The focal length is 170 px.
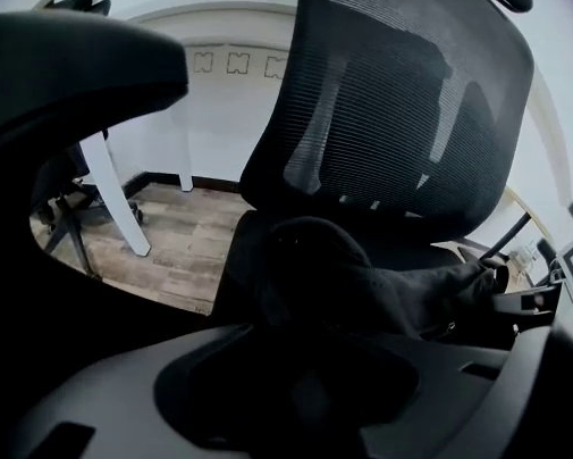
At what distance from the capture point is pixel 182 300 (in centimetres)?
48.5

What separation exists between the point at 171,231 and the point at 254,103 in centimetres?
67.5

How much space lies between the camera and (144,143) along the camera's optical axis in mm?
739

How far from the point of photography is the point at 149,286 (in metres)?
0.48

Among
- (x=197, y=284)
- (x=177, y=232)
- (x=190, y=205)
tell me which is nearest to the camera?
(x=197, y=284)

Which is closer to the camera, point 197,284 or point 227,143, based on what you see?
point 197,284

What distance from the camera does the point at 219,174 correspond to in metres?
0.90

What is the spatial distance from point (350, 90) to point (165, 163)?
3.449ft

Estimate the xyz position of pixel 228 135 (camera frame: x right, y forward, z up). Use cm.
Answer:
(-27.8, 75.6, 45.8)

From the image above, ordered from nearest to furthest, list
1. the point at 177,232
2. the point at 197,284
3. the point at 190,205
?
the point at 197,284 < the point at 177,232 < the point at 190,205

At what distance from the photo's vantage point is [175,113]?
25.90 inches

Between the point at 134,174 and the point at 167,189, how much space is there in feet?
0.76

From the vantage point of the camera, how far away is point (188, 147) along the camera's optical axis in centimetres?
78.3

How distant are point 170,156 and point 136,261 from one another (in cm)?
60.0

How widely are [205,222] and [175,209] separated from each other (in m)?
0.20

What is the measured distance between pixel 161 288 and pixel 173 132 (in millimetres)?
753

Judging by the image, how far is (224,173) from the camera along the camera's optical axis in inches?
35.14

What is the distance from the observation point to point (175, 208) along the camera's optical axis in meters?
0.79

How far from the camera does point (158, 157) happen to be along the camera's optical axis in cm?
80.4

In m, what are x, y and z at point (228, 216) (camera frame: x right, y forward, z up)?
(-0.287, 0.823, 0.067)

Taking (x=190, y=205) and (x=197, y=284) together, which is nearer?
(x=197, y=284)

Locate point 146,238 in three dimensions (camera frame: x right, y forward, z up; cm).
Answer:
(-61.0, 62.4, -3.0)
